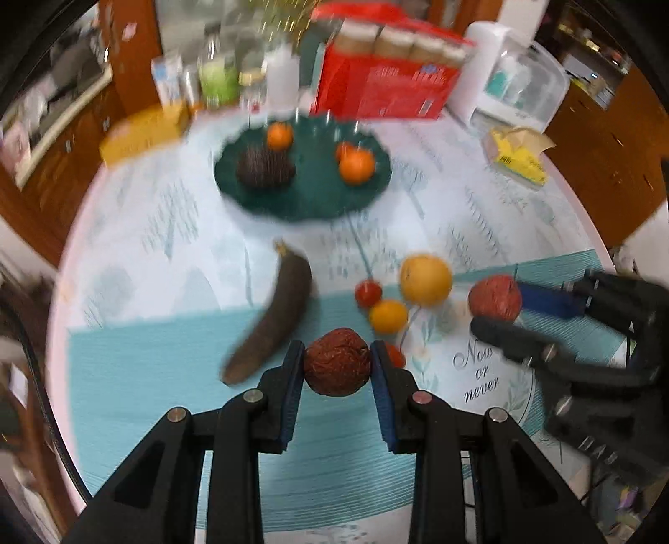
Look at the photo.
**Question:** If your eyes travel up the frame, which of the yellow tissue pack or the dark banana is the final one they meet?
**Answer:** the yellow tissue pack

**Question:** Quick one: tapping the yellow tissue pack to move it farther from the wrinkled dark red fruit located at (337, 362). left or right side, as seen in the image?
**Answer:** left

**Question:** Turned a quarter turn clockwise, would the red package sit above the avocado in the picture?
**Answer:** no

**Question:** To have a horizontal scan of the image reach the dark banana before the red package, should it begin at the left or right edge?
**Answer:** left

**Question:** If the robot must leave behind whichever item appears nearer the top of the photo, which of the tomato located at (368, 293) or the yellow tissue pack does it take?
**Answer:** the tomato

**Question:** If someone at the camera is told to take the rightmost of the two, which do they pick, the tomato located at (368, 293) or the yellow tissue pack?
**Answer:** the yellow tissue pack

